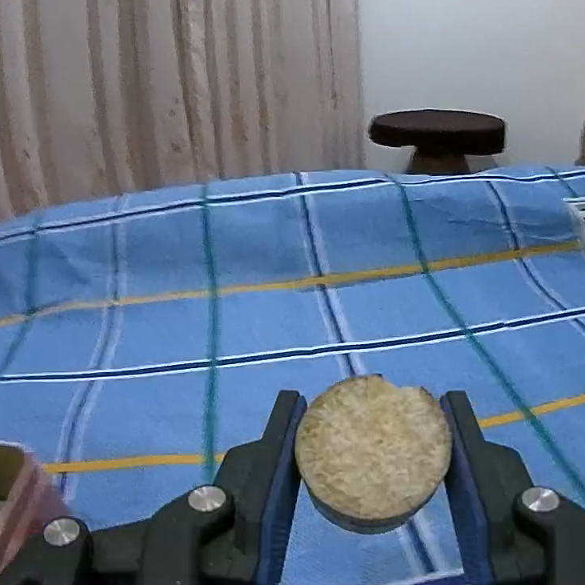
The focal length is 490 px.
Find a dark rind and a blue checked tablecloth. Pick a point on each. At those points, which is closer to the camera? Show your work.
Dark rind: pixel (371, 464), depth ≈ 9.7 cm
Blue checked tablecloth: pixel (283, 320), depth ≈ 32.0 cm
Depths: 9.7 < 32.0
Closer: dark rind
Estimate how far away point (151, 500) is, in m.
0.185
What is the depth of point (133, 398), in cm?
24.8
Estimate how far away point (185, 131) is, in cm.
131.0
